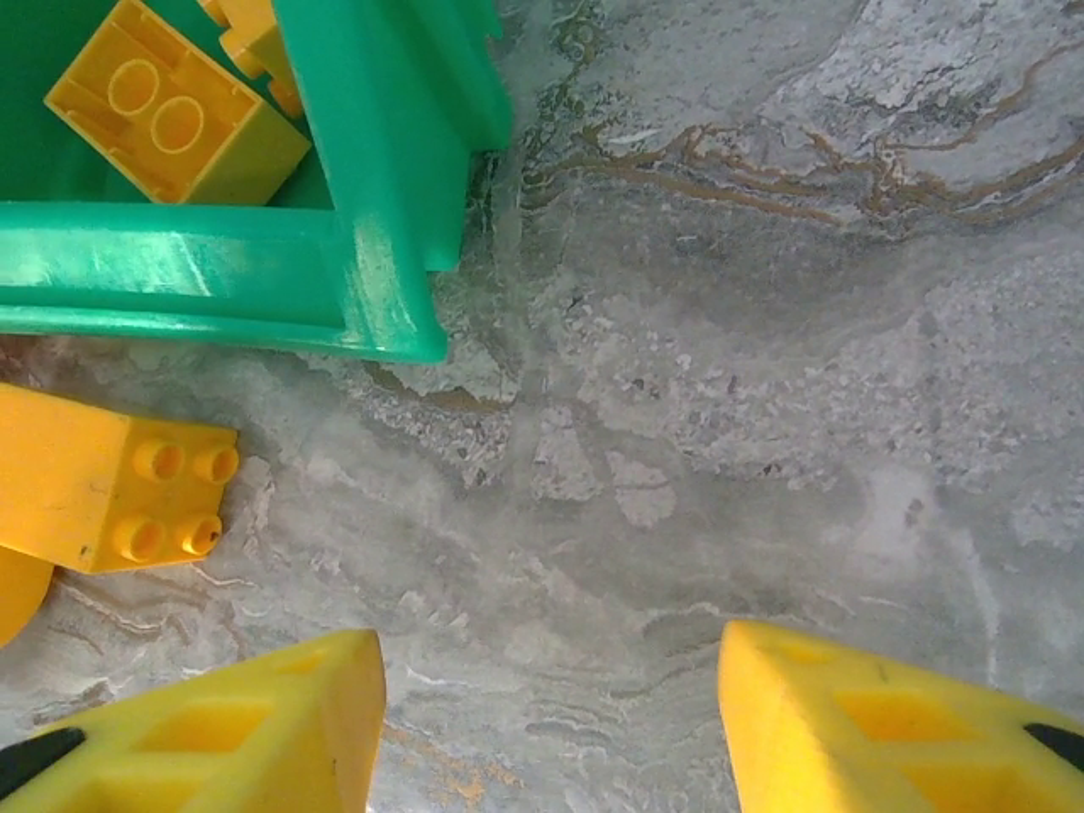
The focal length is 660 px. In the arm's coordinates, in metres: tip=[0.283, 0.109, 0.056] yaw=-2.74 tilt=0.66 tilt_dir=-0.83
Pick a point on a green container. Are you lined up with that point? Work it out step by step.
Green container: pixel (322, 270)
Where the gripper would land if it went straight down: (603, 617)
Gap right in the image ≈ -0.037 m
Gap up in the image ≈ 0.061 m
Image right, in the arm's axes = (cos(yaw), sin(yaw)) = (cos(-2.74), sin(-2.74)) = (-0.920, -0.391)
Image up, in the arm's axes = (-sin(yaw), cos(yaw)) = (0.391, -0.920)
Move = gap right × image right + gap up × image up = -0.037 × (-0.920, -0.391) + 0.061 × (0.391, -0.920) = (0.058, -0.042) m
Target = tip + move = (0.283, 0.109) + (0.058, -0.042) = (0.341, 0.067) m
Length of the move = √(0.058² + (-0.042)²) = 0.072 m
Lined up (within 0.02 m)? 0.072 ≥ 0.02, so no
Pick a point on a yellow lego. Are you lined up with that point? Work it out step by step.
Yellow lego: pixel (156, 105)
Where the gripper would land if it went straight down: (603, 617)
Gap right in the image ≈ -0.090 m
Gap up in the image ≈ 0.112 m
Image right, in the arm's axes = (cos(yaw), sin(yaw)) = (cos(-2.74), sin(-2.74)) = (-0.920, -0.391)
Image up, in the arm's axes = (-sin(yaw), cos(yaw)) = (0.391, -0.920)
Move = gap right × image right + gap up × image up = -0.090 × (-0.920, -0.391) + 0.112 × (0.391, -0.920) = (0.127, -0.068) m
Target = tip + move = (0.283, 0.109) + (0.127, -0.068) = (0.410, 0.041) m
Length of the move = √(0.127² + (-0.068)²) = 0.144 m
Lined up (within 0.02 m)? 0.144 ≥ 0.02, so no
